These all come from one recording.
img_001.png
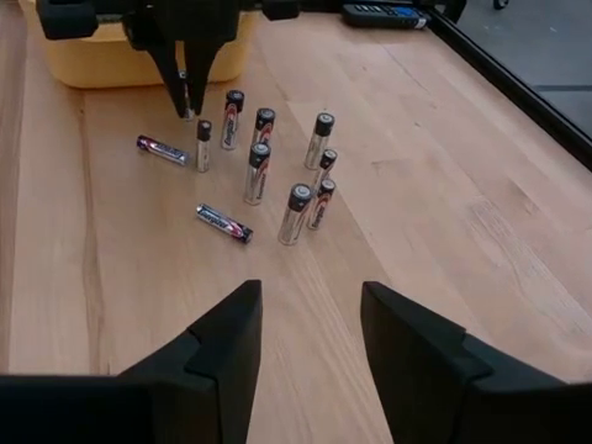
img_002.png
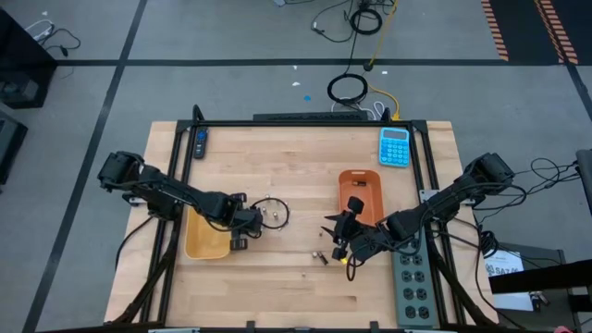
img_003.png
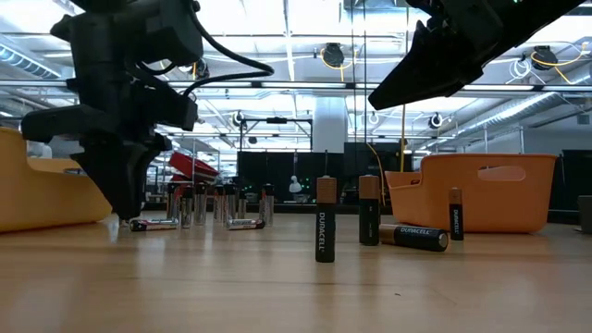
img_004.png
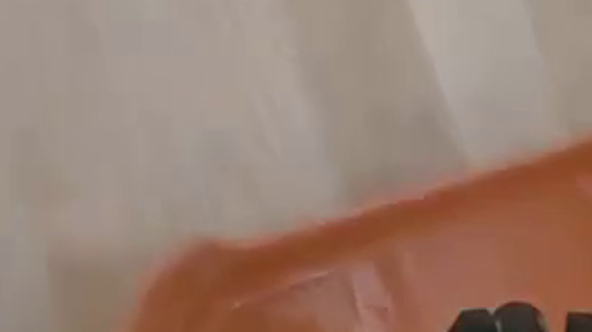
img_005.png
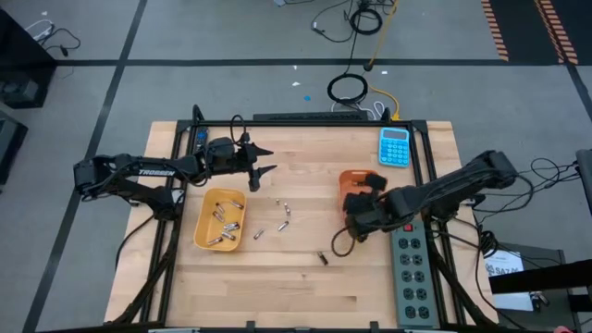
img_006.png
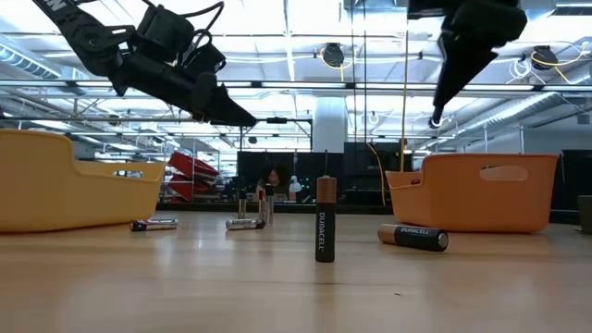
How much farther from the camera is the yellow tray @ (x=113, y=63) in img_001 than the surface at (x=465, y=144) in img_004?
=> 67 millimeters
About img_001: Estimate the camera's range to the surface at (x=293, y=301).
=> around 254 millimeters
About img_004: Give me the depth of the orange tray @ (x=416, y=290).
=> around 250 millimeters
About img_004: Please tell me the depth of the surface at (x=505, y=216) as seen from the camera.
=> around 260 millimeters
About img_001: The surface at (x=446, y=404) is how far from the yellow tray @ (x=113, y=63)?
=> around 360 millimeters
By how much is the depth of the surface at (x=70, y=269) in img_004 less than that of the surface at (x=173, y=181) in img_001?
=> 60 millimeters
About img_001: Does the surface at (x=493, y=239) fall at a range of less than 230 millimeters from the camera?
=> no
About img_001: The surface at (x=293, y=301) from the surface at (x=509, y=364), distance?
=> around 195 millimeters
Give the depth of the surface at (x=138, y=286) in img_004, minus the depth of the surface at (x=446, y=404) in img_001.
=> 176 millimeters
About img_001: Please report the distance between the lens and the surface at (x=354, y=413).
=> around 217 millimeters
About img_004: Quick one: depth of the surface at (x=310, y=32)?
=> around 262 millimeters
